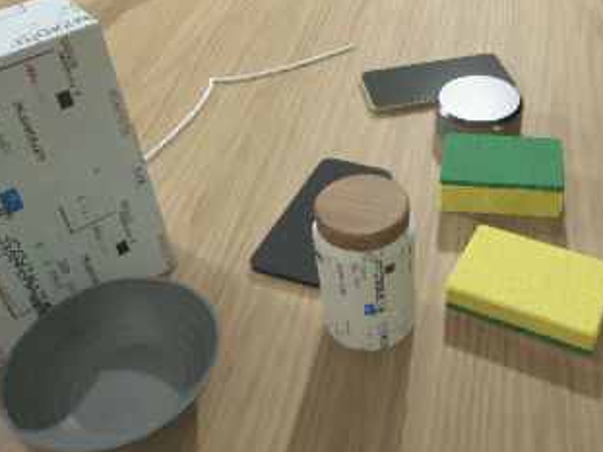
In the real scene, the phone at (425, 80) and the jar at (365, 260) are separated by 0.357 metres, point to point.
The photo places the can at (477, 107) at a depth of 0.657 metres.
Taking the jar at (365, 260) as the reference, the sponge at (503, 175) is farther away by 0.131 metres.
The additional distance from the camera to the spot at (444, 14), beyond the spot at (107, 218), is 0.326 metres.
As the crow flies, the can at (477, 107) to the sponge at (503, 175) is 0.102 metres.
